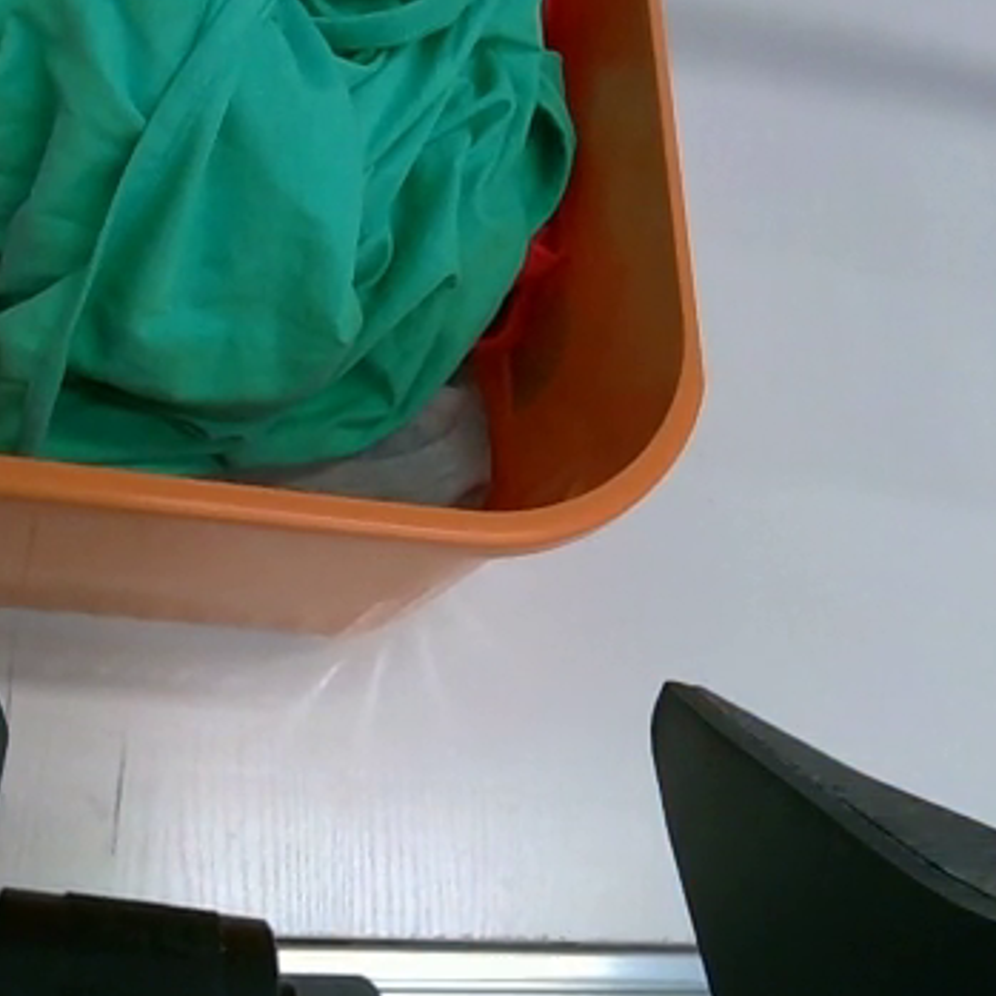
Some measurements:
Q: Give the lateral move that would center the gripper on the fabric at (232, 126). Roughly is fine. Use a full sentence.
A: Lining my fingers up with the fabric at (232, 126) takes a sideways move of 3cm to the left.
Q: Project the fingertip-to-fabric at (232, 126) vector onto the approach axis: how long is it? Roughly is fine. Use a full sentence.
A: Along where the gripper points, the separation between its tips and the fabric at (232, 126) is 20cm.
